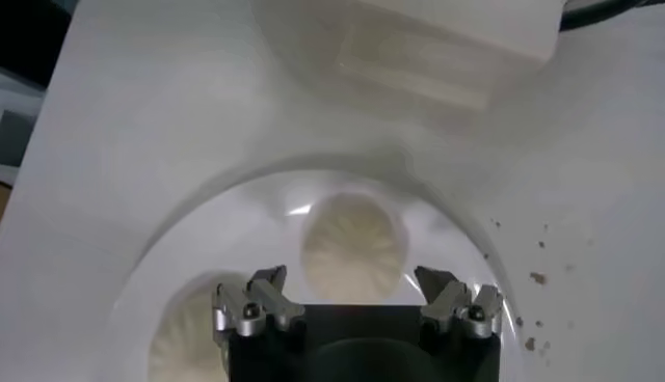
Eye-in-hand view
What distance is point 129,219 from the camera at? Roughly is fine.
28 centimeters

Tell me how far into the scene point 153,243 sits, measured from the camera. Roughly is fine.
28 centimeters

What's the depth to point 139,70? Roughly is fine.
30 centimeters

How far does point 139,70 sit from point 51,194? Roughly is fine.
12 centimeters

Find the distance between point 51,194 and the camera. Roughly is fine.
27 centimeters

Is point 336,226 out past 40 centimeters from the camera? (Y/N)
N

